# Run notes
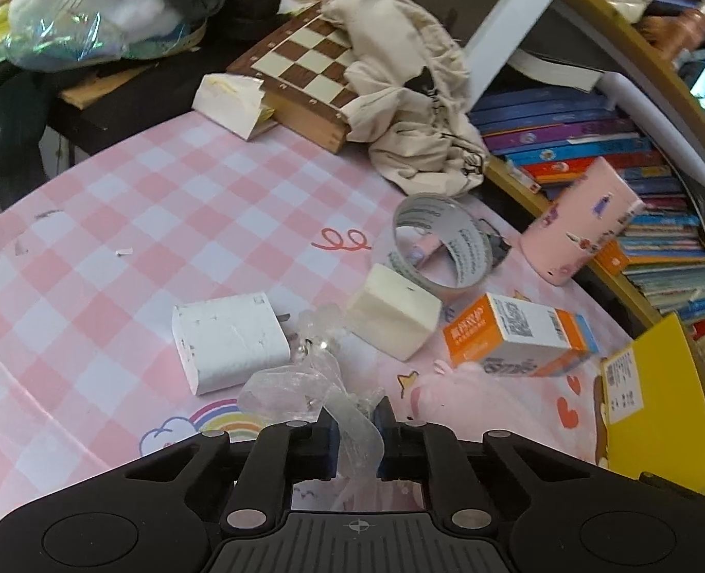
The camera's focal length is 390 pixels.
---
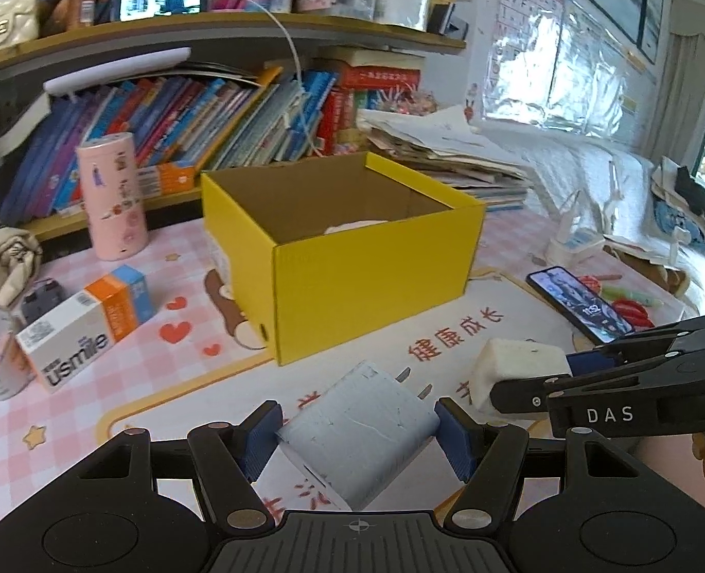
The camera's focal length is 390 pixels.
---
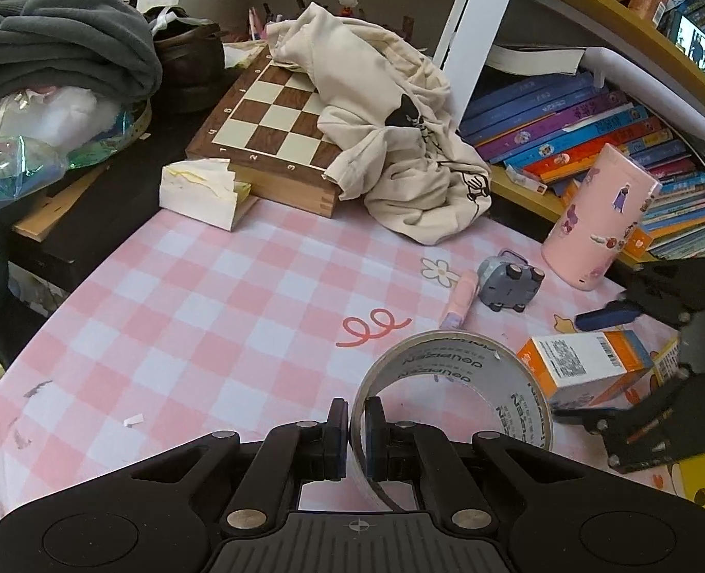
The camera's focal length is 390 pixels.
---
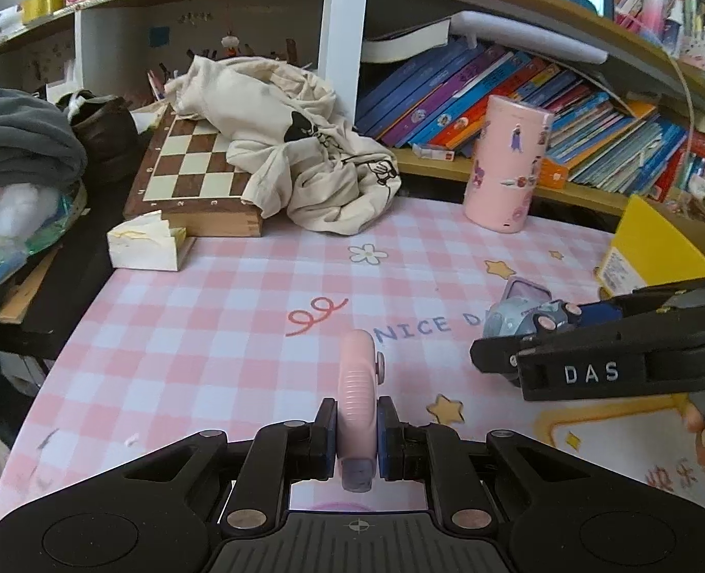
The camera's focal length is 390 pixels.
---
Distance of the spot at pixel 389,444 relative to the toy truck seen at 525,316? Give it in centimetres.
roughly 12.1 cm
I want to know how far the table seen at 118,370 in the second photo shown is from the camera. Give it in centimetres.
roughly 30.1 cm
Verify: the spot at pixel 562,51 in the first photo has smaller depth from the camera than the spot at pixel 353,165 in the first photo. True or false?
false
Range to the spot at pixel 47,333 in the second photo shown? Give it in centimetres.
roughly 25.6 cm
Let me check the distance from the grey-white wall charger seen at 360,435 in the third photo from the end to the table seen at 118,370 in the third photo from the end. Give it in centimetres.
roughly 28.0 cm
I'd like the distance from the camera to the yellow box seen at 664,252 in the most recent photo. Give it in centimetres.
roughly 28.7 cm
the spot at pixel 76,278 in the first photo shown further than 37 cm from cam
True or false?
false
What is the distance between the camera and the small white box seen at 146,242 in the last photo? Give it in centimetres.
roughly 31.8 cm
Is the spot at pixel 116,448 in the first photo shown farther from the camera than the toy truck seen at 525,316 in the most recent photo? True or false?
false
